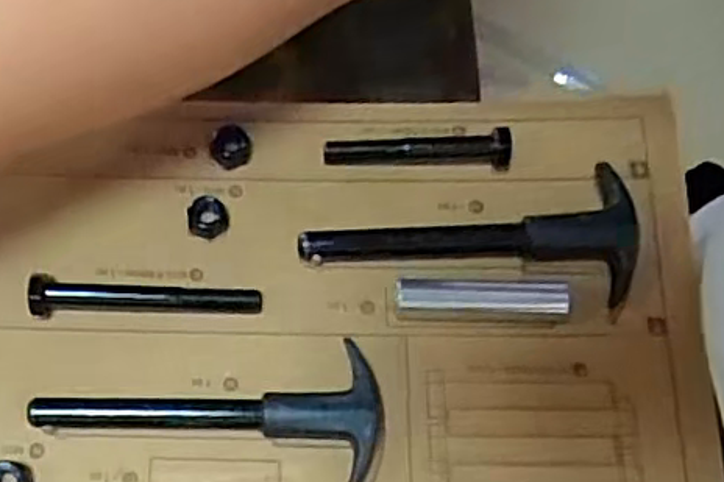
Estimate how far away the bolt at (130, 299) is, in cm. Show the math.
Edges: (26, 296), (263, 297)
Real span ≈ 9.4 cm
Span in pixels = sqrt((263 - 26)^2 + (297 - 296)^2) = 237 px
Focal length ≈ 900 px
Depth = focal length * real span / span in pixels = 900 * 9.4 / 237 = 35.7 cm
